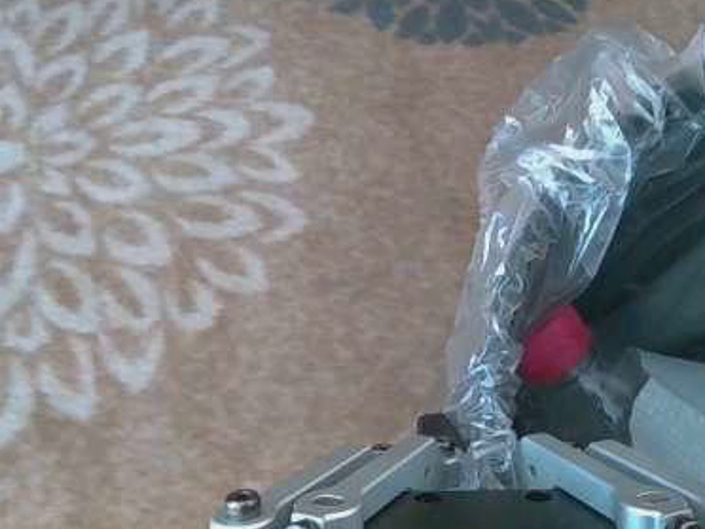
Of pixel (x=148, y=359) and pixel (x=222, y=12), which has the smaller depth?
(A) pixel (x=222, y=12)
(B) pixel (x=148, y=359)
B
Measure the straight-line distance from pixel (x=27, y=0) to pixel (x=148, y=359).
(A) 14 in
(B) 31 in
A
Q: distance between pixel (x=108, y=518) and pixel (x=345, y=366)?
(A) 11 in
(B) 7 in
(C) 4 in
B
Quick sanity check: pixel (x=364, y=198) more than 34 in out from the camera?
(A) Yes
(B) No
B
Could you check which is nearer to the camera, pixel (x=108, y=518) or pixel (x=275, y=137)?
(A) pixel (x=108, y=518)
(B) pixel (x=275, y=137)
A
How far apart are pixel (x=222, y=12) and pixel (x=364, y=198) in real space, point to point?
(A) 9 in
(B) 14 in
A
